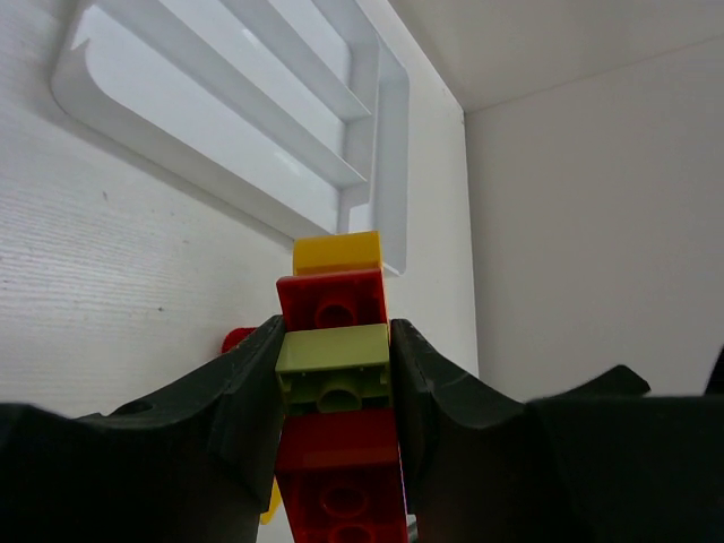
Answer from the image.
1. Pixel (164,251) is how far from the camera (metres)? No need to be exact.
It's 0.28 m away.
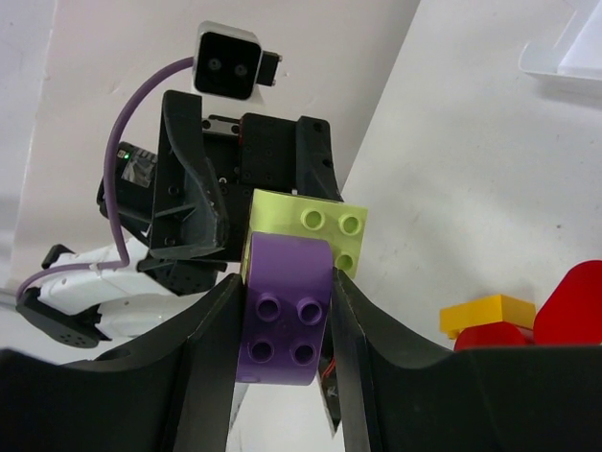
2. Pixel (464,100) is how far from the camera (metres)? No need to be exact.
It's 0.42 m away.
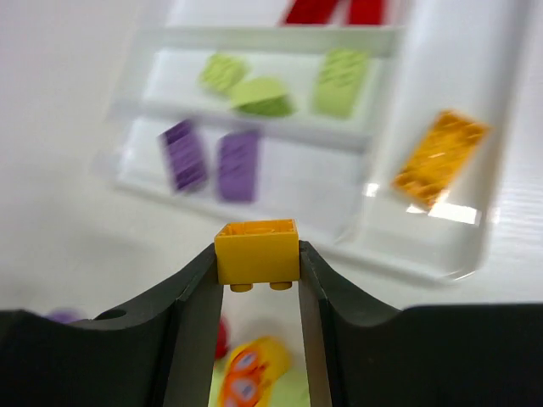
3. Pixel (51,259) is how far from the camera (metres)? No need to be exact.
It's 0.38 m away.
